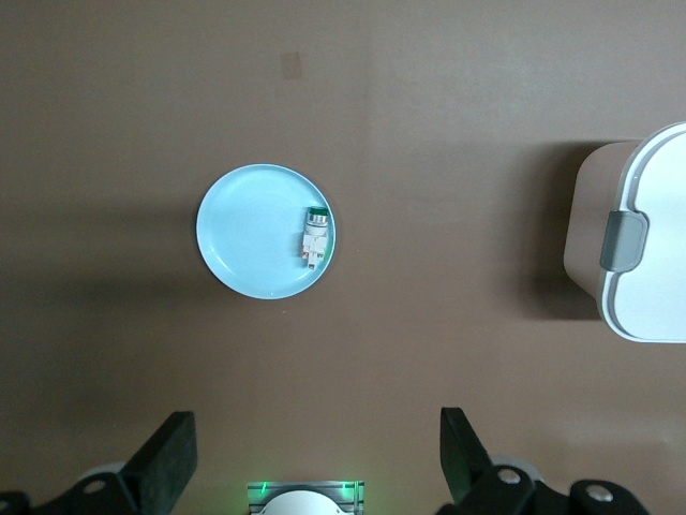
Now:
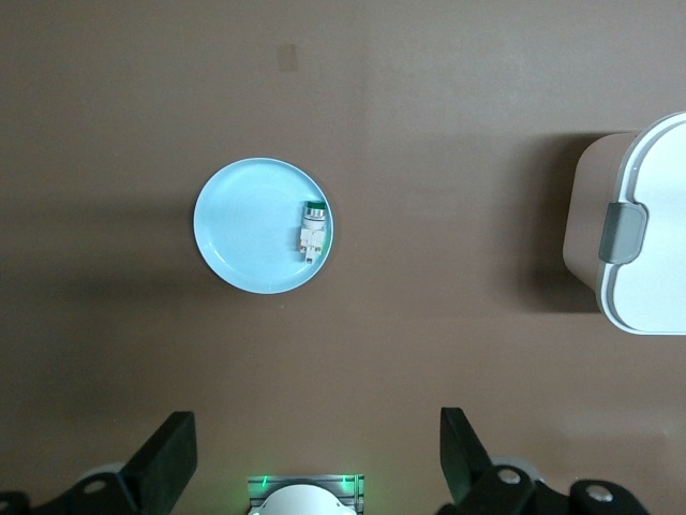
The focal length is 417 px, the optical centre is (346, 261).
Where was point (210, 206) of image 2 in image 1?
[213, 211]
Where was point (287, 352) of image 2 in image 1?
[288, 357]
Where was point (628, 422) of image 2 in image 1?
[629, 429]
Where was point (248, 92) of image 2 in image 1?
[252, 99]
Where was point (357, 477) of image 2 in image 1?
[357, 484]
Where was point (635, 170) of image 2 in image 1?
[635, 178]
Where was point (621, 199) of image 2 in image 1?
[622, 207]
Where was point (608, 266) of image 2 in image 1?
[609, 274]
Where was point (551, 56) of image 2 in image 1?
[552, 65]
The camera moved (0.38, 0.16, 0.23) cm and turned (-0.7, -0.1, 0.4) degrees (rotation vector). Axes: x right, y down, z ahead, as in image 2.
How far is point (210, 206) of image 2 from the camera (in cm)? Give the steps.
Same point in image 1: (213, 211)
Lens distortion: small
With the camera's turn undone = (213, 211) rotated by (0.7, 0.1, -0.4) degrees = (213, 207)
Parallax in x = 213 - 210 = 3 px, too small to triangulate
Depth ≈ 55.3 cm
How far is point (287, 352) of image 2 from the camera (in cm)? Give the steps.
Same point in image 1: (288, 357)
Lens distortion: small
With the camera's turn undone = (288, 357) rotated by (0.7, 0.1, -0.4) degrees = (290, 352)
Parallax in x = 290 - 287 = 3 px, too small to triangulate
Depth ≈ 62.9 cm
